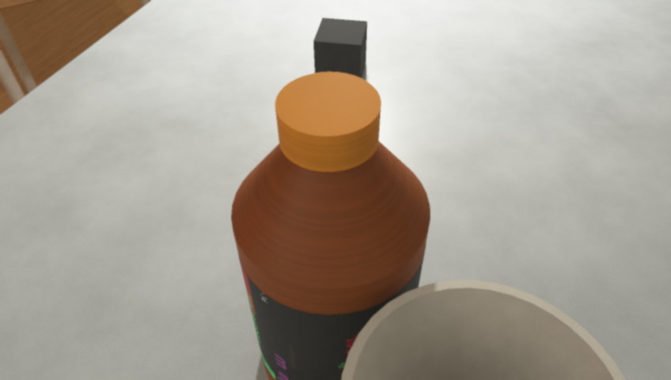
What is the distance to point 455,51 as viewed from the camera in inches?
16.94

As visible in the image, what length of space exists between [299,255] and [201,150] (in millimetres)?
213

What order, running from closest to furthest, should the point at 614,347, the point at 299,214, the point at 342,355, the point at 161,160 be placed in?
1. the point at 299,214
2. the point at 342,355
3. the point at 614,347
4. the point at 161,160

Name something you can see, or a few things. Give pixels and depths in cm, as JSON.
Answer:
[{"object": "cube", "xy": [340, 46], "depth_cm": 37.7}]

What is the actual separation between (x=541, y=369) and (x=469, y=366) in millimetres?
27

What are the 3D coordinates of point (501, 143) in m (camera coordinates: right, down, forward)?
(0.110, -0.031, 0.352)

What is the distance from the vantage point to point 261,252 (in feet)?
0.534

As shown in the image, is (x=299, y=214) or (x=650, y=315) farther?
(x=650, y=315)

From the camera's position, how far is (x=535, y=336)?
0.554 feet

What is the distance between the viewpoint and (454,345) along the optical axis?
0.186 metres

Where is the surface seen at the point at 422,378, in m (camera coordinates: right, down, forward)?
(0.032, 0.069, 0.196)

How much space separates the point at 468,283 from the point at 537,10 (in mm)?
388

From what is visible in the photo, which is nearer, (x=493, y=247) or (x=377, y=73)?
(x=493, y=247)

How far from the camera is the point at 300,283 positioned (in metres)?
0.158

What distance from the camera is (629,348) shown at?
24.9 centimetres

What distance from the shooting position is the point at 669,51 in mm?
428

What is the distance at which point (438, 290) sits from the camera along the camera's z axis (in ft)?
0.547

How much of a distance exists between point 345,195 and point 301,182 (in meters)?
0.013
